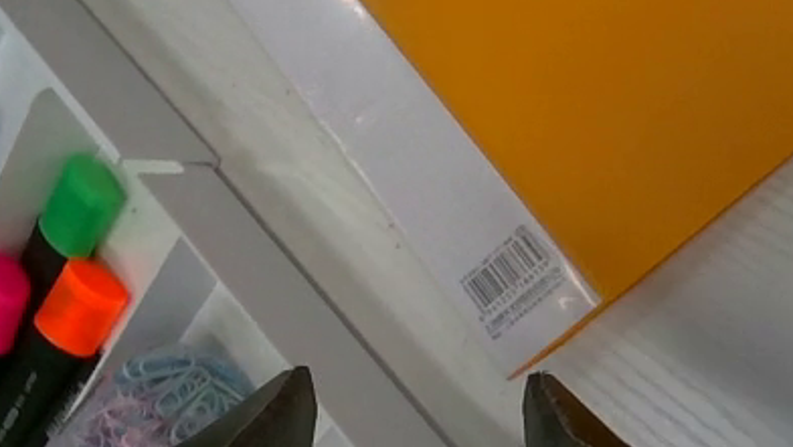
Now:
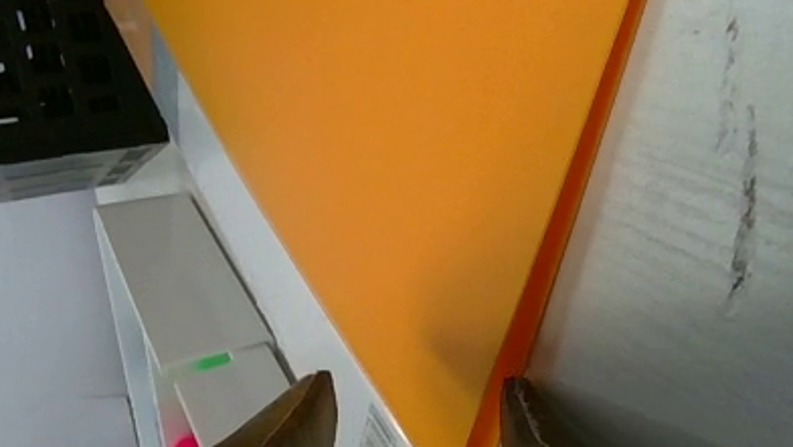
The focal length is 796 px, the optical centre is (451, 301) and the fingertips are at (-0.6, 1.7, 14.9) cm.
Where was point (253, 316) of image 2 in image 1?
[184, 130]
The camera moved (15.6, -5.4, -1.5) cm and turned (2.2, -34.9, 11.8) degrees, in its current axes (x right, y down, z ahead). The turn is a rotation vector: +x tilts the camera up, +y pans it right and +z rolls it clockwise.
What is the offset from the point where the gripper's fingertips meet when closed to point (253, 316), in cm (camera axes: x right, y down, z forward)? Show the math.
Match in image 1: (184, 130)
Lens distortion: small
With the camera's turn undone = (184, 130) rotated by (-2.2, 34.9, -11.8) degrees = (655, 172)
Disparity in x = 655 - 253 = 402 px
Pixels from centre = 655 - 451 = 204 px
Depth = (focal length * move right - pixels from centre * move ahead) / disparity = (796 * 15.6 - 204 * (-1.5)) / 402 = (12417.6 - (-306)) / 402 = 12723.6 / 402 = 31.7 cm
Right of the camera = (x - centre x) * depth / focal length = (253 - 451) * 31.7 / 796 = -7.9 cm
Down from the camera = (y - centre y) * depth / focal length = (316 - 301) * 31.7 / 796 = 0.6 cm
From the fingertips = (right, down, depth) - fingertips = (-7.9, 0.6, 31.7) - (-0.6, 1.7, 14.9) = (-7.3, -1.1, 16.8) cm
If I closed now, would that point be between the fingertips? no
